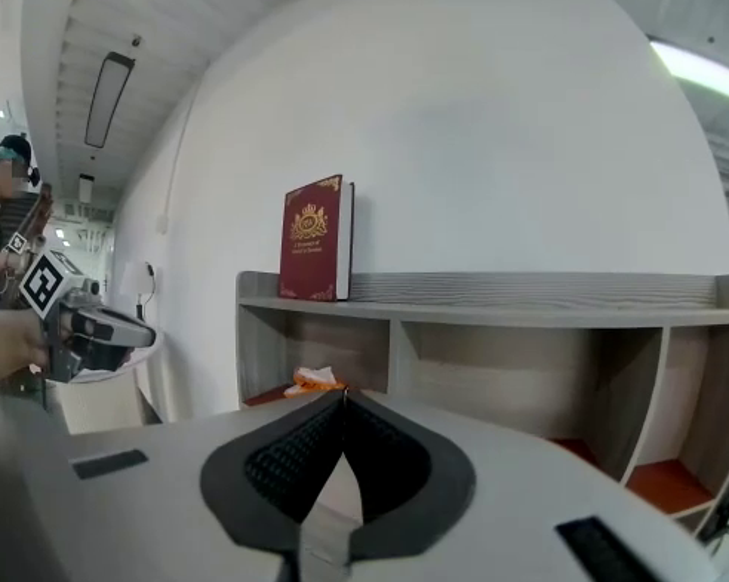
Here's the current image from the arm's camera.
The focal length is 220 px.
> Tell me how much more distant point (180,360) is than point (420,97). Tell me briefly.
44.8 centimeters more distance.
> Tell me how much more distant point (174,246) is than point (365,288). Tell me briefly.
45.0 centimeters more distance.
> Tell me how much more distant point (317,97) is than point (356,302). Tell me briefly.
10.7 centimeters more distance.
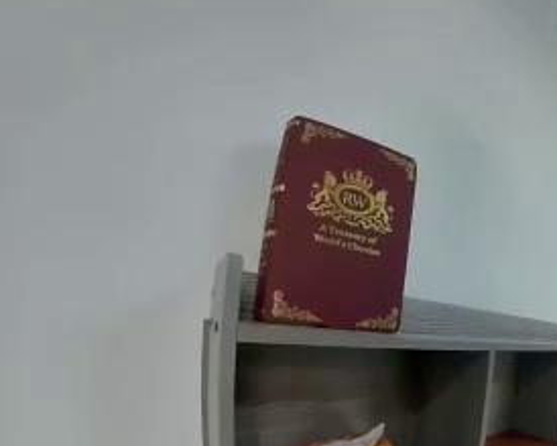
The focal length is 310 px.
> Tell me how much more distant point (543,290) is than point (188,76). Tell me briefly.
13.2 centimeters more distance.
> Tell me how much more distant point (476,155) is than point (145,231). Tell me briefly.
18.1 centimeters more distance.
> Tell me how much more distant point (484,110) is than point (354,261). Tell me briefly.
24.1 centimeters more distance.
